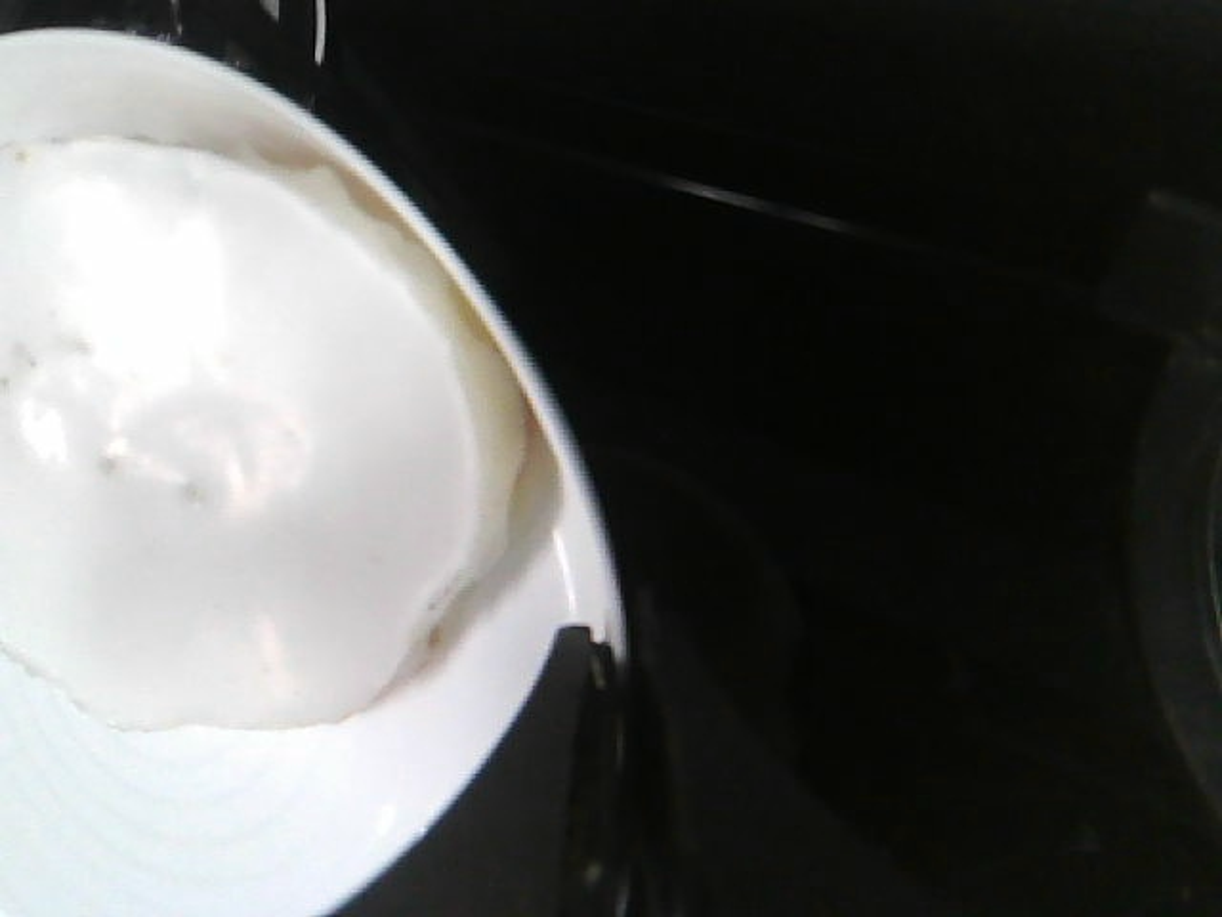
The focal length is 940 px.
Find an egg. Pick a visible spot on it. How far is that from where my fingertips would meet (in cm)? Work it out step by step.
Where the fingertips would meet: at (629, 694), depth ≈ 11.7 cm
Egg: at (264, 421), depth ≈ 12.3 cm
Ahead = object depth - fingertip depth = 12.3 - 11.7 = 0.6 cm
Right of the fingertips ≈ -4.8 cm
Down from the fingertips ≈ -3.4 cm
Straight-line distance = sqrt(ahead^2 + right^2 + down^2) = sqrt(0.6^2 + (-4.8)^2 + (-3.4)^2) = 5.9 cm
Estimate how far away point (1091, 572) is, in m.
0.209
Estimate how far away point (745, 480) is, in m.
0.232
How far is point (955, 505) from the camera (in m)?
0.220
